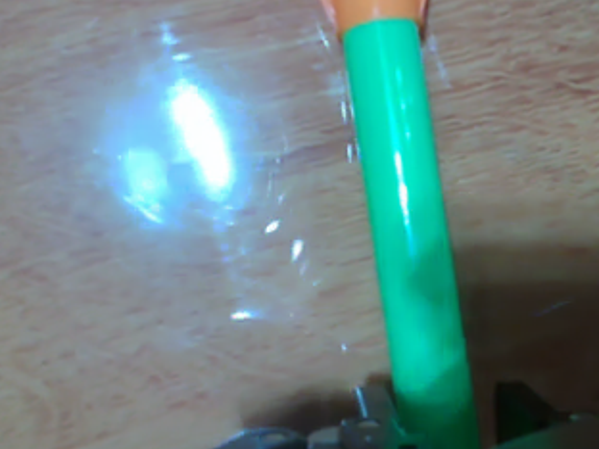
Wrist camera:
[INFO] depth at the point at (306, 41): 236 mm
[INFO] direct distance the point at (71, 336)–the point at (335, 400): 74 mm
[INFO] the point at (2, 325) depth from viewpoint: 239 mm
[INFO] the point at (71, 336) depth estimate: 239 mm
[INFO] the point at (335, 400) camera range: 239 mm
[INFO] measured depth of the point at (590, 75): 236 mm
